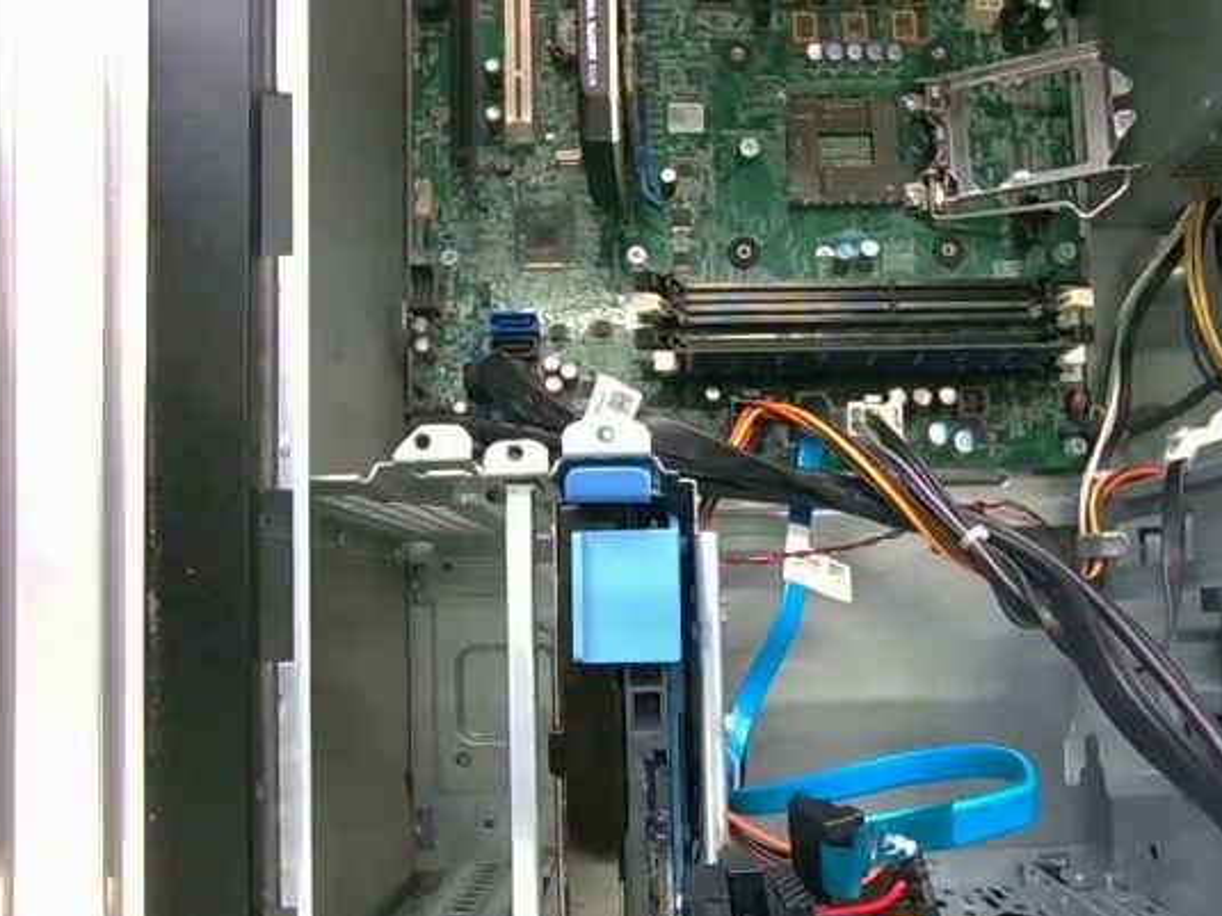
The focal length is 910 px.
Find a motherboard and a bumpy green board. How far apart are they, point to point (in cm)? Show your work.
Motherboard: at (672, 195), depth ≈ 32.6 cm
Bumpy green board: at (722, 81), depth ≈ 33.0 cm
Difference in the image plane ≈ 4.8 cm
Depth difference = 33.0 − 32.6 = 0.4 cm
Straight-line distance = √(difference in the image plane² + depth difference²) = √(4.8² + 0.4²) = 4.8 cm
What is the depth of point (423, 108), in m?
0.326
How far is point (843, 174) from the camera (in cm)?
32.8
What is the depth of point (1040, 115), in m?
0.332
